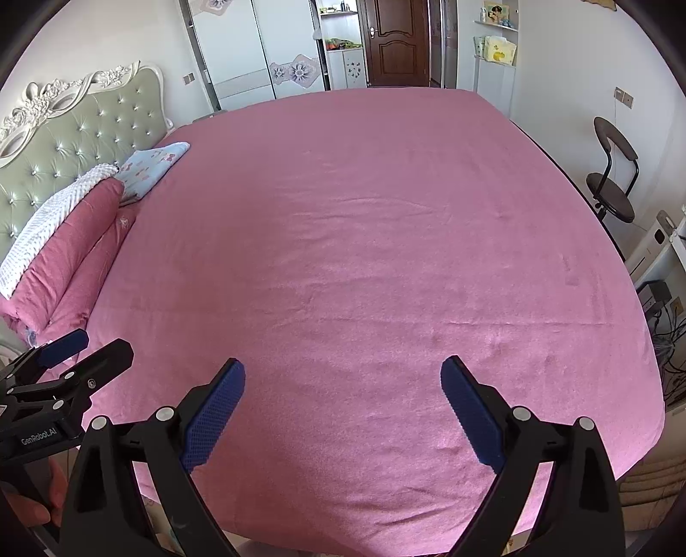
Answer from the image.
Question: nearer the camera? the point at (456,175) or the point at (437,143)
Tell me briefly.
Answer: The point at (456,175), I think.

Question: nearer the camera? the point at (255,189) or the point at (315,413)
Tell me briefly.
Answer: The point at (315,413), I think.

Question: nearer the camera? the point at (374,153) or the point at (302,348)
Tell me briefly.
Answer: The point at (302,348), I think.

Question: Depth reading at the point at (436,287)? Tell me briefly.
Answer: I'd estimate 46.2 cm.

